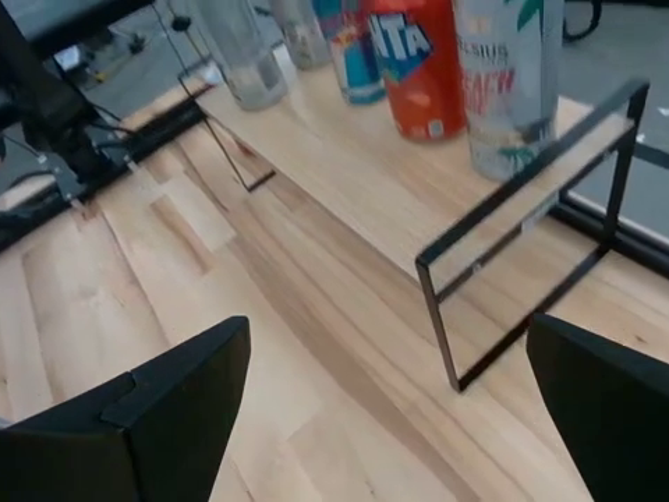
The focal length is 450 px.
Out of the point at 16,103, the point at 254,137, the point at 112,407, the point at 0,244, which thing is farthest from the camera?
the point at 0,244

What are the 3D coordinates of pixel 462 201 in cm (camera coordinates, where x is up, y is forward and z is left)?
(3.4, 31.0, -8.9)

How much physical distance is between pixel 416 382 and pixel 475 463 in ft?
0.26

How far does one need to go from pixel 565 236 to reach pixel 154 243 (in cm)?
51.3

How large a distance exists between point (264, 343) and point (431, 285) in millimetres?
253

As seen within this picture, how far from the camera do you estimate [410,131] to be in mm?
354

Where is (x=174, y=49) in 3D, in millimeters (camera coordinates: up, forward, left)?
(1456, 3296, 1149)

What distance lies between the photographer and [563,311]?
390mm

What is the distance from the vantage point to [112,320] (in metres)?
0.56

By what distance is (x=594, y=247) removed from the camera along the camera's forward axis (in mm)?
421

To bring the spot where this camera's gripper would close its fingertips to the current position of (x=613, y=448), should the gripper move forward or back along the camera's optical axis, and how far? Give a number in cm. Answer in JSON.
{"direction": "back", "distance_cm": 3.3}

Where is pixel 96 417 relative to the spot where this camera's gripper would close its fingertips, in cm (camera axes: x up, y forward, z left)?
(-0.3, -4.8, 4.6)

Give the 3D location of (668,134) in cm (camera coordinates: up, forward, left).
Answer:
(41.1, 153.6, -118.0)

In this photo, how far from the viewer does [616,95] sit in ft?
0.94

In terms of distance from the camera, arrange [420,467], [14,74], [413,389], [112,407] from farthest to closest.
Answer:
[14,74], [413,389], [420,467], [112,407]

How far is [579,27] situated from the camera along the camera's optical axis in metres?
2.02

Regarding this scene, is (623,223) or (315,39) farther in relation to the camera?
(315,39)

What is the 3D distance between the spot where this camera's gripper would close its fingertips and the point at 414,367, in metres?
0.31

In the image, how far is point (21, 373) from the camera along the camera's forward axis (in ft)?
1.79

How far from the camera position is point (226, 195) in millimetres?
644

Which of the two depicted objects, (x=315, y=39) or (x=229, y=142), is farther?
(x=229, y=142)

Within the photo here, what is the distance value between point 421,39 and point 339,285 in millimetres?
266

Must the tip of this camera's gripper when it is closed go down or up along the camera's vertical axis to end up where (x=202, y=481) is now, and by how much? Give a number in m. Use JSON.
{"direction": "down", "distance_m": 0.022}

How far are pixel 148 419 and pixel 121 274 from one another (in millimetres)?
601

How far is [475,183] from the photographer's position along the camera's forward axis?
31.6cm

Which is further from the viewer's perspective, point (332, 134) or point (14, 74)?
point (14, 74)

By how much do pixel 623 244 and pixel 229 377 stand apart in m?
0.42
